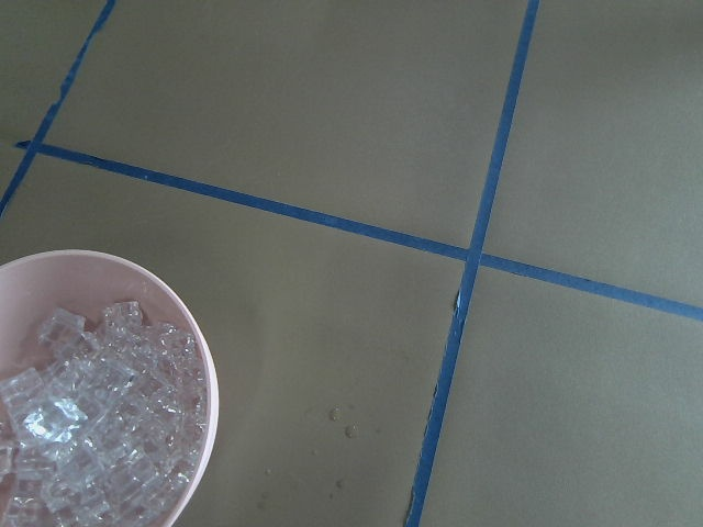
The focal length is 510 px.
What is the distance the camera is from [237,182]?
1.444 feet

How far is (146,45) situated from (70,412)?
1.138 feet

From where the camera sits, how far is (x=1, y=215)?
17.38 inches

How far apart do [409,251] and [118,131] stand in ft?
0.94

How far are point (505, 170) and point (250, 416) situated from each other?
0.29 metres

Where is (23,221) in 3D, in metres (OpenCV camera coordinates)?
(-0.285, -0.035, 0.439)

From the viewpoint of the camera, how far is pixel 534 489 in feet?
1.18

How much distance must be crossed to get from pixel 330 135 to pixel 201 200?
0.411 feet

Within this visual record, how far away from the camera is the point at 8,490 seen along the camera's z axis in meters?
0.33

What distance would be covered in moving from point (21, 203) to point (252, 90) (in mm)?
226

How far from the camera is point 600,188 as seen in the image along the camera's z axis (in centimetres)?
42.3

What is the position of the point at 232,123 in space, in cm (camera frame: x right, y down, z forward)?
(-10.9, -12.5, 45.8)

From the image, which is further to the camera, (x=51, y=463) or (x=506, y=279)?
(x=506, y=279)

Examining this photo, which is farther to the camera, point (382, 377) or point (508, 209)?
point (508, 209)

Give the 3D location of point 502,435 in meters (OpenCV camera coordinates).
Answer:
(0.109, 0.127, 0.370)

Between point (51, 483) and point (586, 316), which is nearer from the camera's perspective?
point (51, 483)

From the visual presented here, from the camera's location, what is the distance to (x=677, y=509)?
35.1cm

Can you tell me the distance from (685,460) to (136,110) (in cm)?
53.0

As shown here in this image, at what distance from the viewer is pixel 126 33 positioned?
0.49m

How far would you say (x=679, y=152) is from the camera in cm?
42.9

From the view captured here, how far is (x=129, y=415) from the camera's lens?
34.0 centimetres

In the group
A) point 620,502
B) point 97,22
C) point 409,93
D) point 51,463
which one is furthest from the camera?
point 97,22

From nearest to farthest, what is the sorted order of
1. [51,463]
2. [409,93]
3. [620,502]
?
[51,463] < [620,502] < [409,93]
